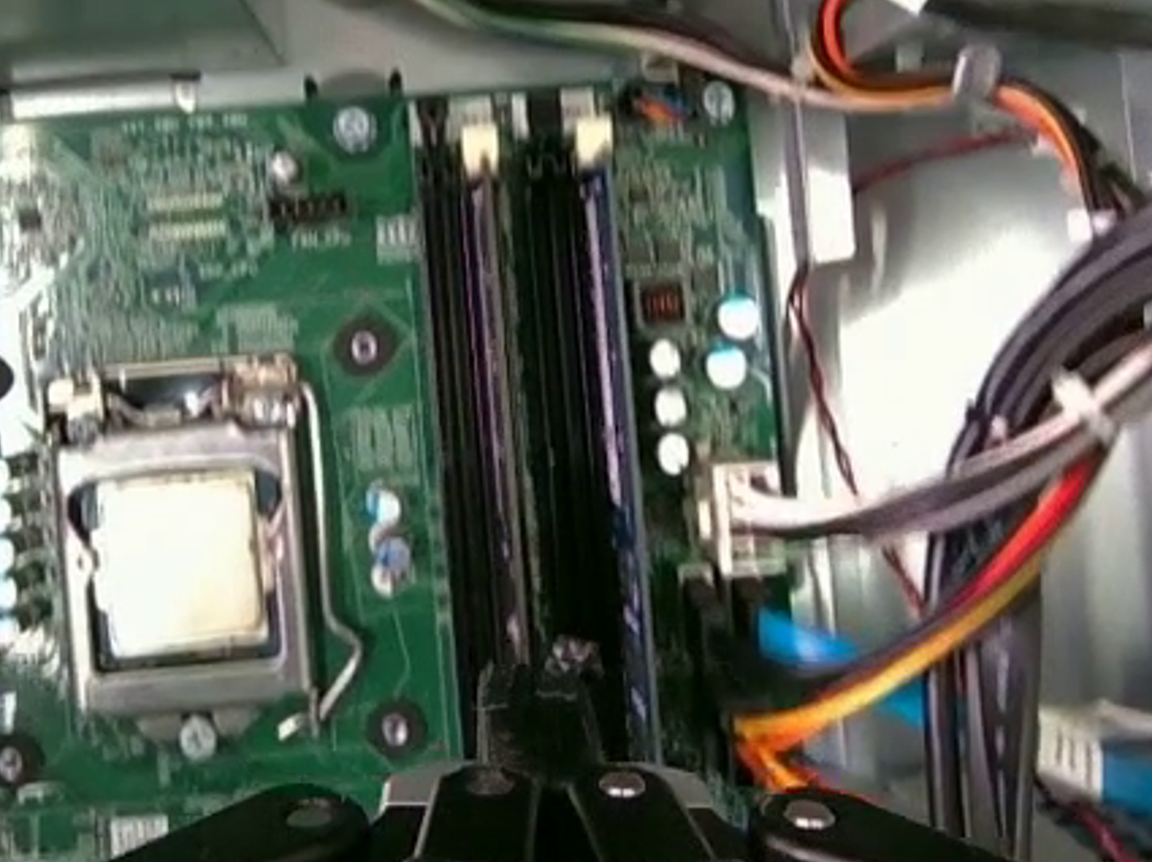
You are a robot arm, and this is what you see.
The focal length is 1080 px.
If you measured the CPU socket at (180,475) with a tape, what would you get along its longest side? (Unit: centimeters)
6.7 cm.
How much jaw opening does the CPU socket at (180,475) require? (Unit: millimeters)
45 mm.
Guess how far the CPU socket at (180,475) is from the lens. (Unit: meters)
0.206 m.
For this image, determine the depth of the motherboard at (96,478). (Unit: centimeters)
20.6 cm.
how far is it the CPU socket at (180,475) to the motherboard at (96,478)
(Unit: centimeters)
1.6 cm.
